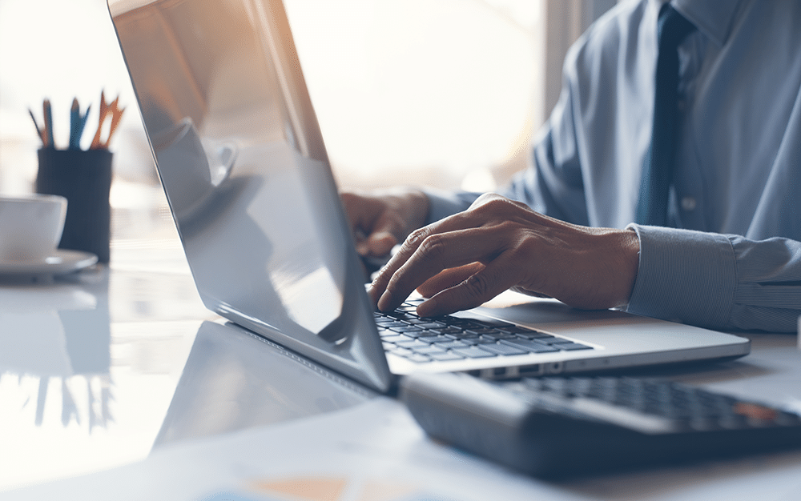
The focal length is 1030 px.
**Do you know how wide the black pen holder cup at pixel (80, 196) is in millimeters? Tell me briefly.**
Around 73 millimetres, I'd say.

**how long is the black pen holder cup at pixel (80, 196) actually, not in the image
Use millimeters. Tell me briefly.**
Roughly 115 millimetres at its longest.

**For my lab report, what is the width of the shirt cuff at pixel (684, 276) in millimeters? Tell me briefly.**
61 millimetres or so.

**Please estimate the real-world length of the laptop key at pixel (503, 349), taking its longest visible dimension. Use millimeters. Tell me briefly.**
I'd say 24 millimetres.

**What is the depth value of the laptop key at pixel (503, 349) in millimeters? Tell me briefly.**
Somewhere near 512 millimetres.

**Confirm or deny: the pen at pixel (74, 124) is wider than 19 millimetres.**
no

